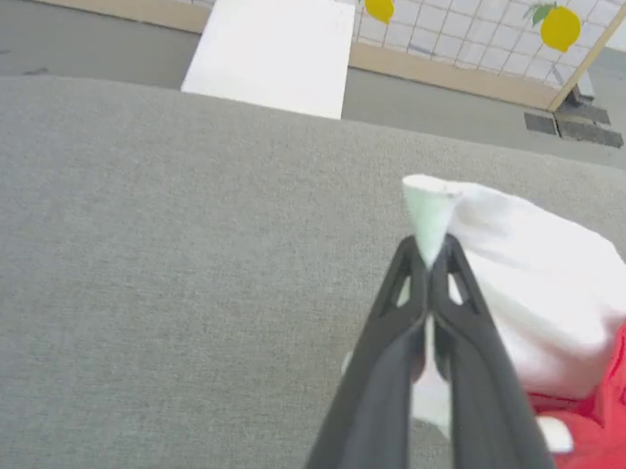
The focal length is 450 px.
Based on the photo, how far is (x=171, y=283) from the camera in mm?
295

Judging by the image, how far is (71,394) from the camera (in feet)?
0.873

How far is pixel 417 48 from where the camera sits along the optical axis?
0.820 m

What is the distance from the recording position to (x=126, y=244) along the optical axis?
307mm

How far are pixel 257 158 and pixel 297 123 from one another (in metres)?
0.052

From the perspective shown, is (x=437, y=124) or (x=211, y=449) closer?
(x=211, y=449)

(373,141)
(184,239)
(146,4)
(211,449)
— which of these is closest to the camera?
(211,449)

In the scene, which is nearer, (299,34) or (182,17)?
(299,34)

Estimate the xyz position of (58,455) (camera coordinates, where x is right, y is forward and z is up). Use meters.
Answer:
(-0.126, 0.253, -0.111)

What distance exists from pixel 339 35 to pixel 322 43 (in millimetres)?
37

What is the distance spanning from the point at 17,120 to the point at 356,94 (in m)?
0.627

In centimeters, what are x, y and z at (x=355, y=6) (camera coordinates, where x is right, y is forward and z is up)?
(7.4, 76.9, 40.7)

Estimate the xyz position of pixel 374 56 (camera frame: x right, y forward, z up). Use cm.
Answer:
(12.1, 85.9, 35.6)

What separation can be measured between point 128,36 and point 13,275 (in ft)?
2.343

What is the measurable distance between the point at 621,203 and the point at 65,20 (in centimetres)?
96.5

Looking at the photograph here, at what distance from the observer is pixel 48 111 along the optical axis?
14.36 inches

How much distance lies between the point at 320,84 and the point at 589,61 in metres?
0.543

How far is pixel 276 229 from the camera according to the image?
31.5 centimetres

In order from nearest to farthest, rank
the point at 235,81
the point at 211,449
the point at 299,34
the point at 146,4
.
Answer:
1. the point at 211,449
2. the point at 235,81
3. the point at 299,34
4. the point at 146,4

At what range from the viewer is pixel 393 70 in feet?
2.883

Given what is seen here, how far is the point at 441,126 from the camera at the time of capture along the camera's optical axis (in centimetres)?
85.1

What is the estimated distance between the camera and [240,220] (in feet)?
1.042
